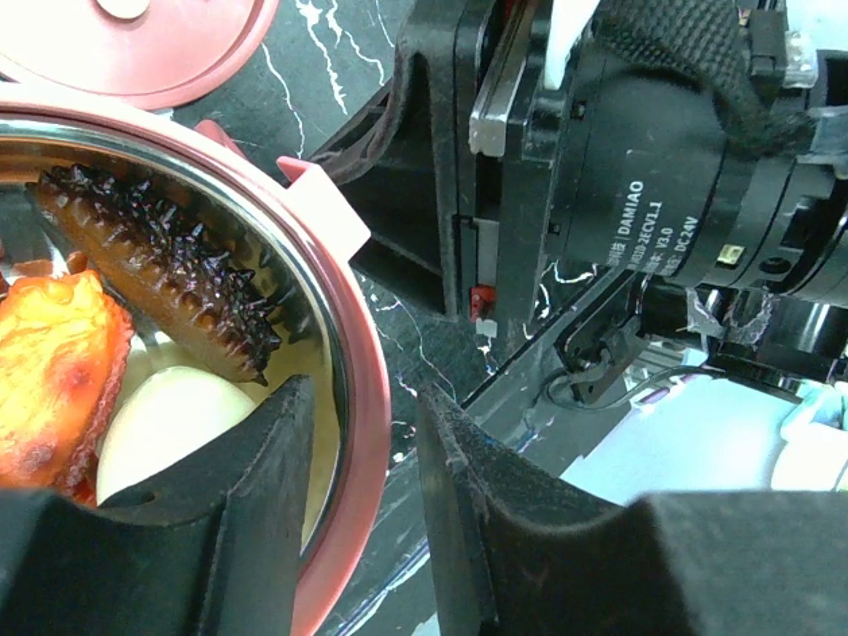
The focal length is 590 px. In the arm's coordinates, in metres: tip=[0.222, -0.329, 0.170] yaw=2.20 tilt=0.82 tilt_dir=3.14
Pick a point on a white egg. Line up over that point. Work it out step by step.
White egg: at (185, 406)
Where the gripper would land: (361, 387)
Error right in the picture ~ -0.039 m
Error up in the picture ~ -0.005 m
Picture right, in the arm's axes = (cos(yaw), sin(yaw)) = (cos(2.20), sin(2.20)) = (-0.589, 0.808)
Picture up, in the arm's axes = (-sin(yaw), cos(yaw)) = (-0.808, -0.589)
Move = error right * picture right + error up * picture up = -0.039 * (-0.589, 0.808) + (-0.005) * (-0.808, -0.589) = (0.027, -0.029) m
Target = tip + move = (0.222, -0.329) + (0.027, -0.029) = (0.249, -0.358) m
Length of the move = sqrt(0.027**2 + (-0.029)**2) = 0.040 m
Lined up before moving (within 0.02 m)? 0.040 >= 0.02, so no
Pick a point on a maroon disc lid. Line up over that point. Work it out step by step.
Maroon disc lid: at (144, 46)
Where the gripper would land: (361, 387)
Error right in the picture ~ -0.013 m
Error up in the picture ~ 0.104 m
Picture right, in the arm's axes = (cos(yaw), sin(yaw)) = (cos(2.20), sin(2.20)) = (-0.589, 0.808)
Picture up, in the arm's axes = (-sin(yaw), cos(yaw)) = (-0.808, -0.589)
Move = error right * picture right + error up * picture up = -0.013 * (-0.589, 0.808) + 0.104 * (-0.808, -0.589) = (-0.076, -0.072) m
Target = tip + move = (0.222, -0.329) + (-0.076, -0.072) = (0.146, -0.401) m
Length of the move = sqrt((-0.076)**2 + (-0.072)**2) = 0.105 m
Lined up before moving (within 0.02 m)? 0.105 >= 0.02, so no
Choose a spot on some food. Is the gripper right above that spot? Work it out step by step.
Food: at (136, 235)
Where the gripper would land: (361, 387)
Error right in the picture ~ -0.047 m
Error up in the picture ~ 0.039 m
Picture right, in the arm's axes = (cos(yaw), sin(yaw)) = (cos(2.20), sin(2.20)) = (-0.589, 0.808)
Picture up, in the arm's axes = (-sin(yaw), cos(yaw)) = (-0.808, -0.589)
Move = error right * picture right + error up * picture up = -0.047 * (-0.589, 0.808) + 0.039 * (-0.808, -0.589) = (-0.004, -0.061) m
Target = tip + move = (0.222, -0.329) + (-0.004, -0.061) = (0.218, -0.390) m
Length of the move = sqrt((-0.004)**2 + (-0.061)**2) = 0.061 m
Lined up (within 0.02 m)? 0.061 >= 0.02, so no
